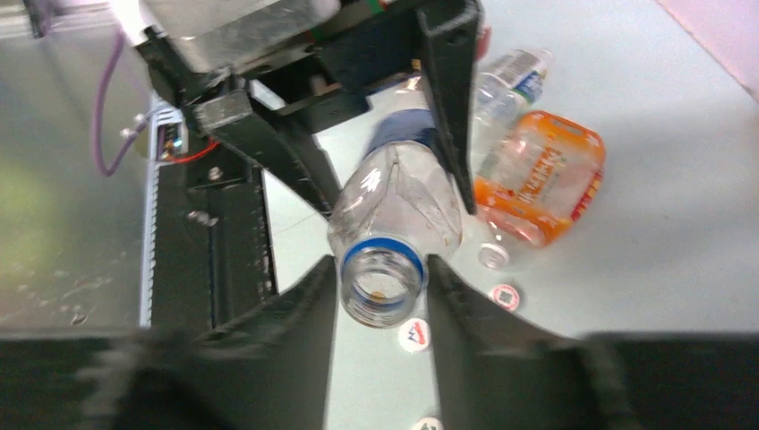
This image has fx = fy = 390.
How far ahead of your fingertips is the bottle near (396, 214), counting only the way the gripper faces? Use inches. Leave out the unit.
0.6
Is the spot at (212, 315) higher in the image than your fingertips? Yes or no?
No.
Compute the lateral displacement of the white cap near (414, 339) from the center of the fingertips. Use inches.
right: 1.2
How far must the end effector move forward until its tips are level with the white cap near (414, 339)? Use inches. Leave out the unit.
2.3
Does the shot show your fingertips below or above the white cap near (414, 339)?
Above.
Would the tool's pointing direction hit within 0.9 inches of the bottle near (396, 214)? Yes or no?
Yes.
